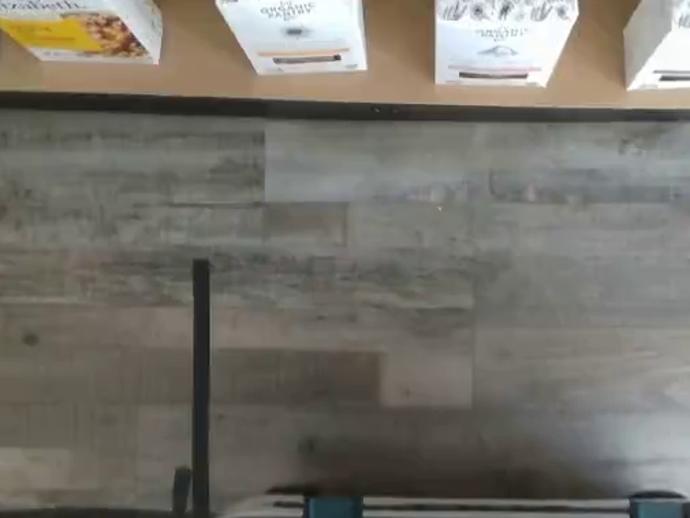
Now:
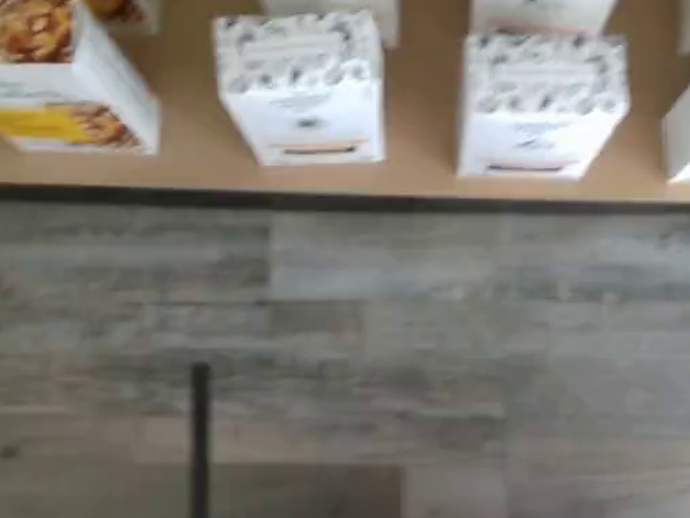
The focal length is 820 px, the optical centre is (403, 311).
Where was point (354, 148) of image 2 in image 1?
[338, 57]
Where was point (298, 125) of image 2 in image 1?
[286, 33]
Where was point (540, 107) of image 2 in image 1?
[501, 14]
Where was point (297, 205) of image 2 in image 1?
[287, 115]
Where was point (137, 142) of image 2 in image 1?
[142, 52]
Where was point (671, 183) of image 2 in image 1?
[629, 91]
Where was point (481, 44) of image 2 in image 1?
out of view
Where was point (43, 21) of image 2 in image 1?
out of view
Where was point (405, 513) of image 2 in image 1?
[384, 391]
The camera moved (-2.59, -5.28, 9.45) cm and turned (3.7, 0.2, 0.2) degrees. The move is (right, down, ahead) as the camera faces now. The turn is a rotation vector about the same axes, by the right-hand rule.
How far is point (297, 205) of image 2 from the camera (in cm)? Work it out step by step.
In image 1: (287, 115)
Lens distortion: small
Corrected for the turn = (287, 115) rotated by (-3.7, -0.2, -0.2) degrees = (285, 171)
Shift in y = 171 - 205 = -34 px
Pixels from centre = 171 - 311 = -140 px
Depth = (focal length * move down - pixels from centre * move ahead) / shift = (820 * (-5.28) - (-140) * 9.45) / (-34) = (-4329.6 - (-1323)) / (-34) = -3006.6 / (-34) = 88.4 cm
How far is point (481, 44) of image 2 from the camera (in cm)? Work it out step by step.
In image 1: out of view, so can't triangulate
Depth by eye: about 63.7 cm
